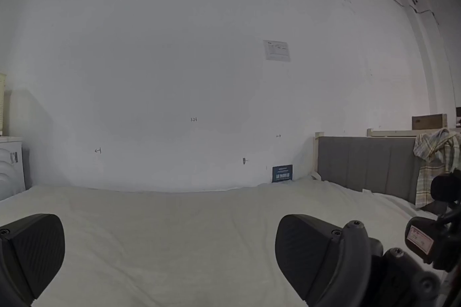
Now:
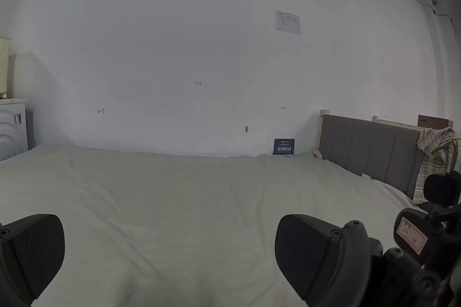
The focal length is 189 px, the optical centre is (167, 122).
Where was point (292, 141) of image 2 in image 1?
[290, 167]
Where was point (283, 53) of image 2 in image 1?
[274, 81]
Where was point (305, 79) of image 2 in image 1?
[298, 104]
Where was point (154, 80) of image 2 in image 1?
[150, 118]
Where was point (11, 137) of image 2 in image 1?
[8, 176]
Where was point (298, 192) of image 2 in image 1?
hidden
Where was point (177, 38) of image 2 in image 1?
[170, 76]
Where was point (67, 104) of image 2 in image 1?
[64, 143]
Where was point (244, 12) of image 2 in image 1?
[234, 45]
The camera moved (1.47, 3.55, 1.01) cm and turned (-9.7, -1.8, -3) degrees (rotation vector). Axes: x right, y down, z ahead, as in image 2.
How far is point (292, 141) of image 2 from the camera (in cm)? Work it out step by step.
Same point in image 1: (290, 167)
Lens distortion: too large to triangulate
Estimated depth ≈ 117.4 cm
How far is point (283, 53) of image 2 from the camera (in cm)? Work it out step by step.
Same point in image 1: (274, 81)
Lens distortion: too large to triangulate
Estimated depth ≈ 110.7 cm
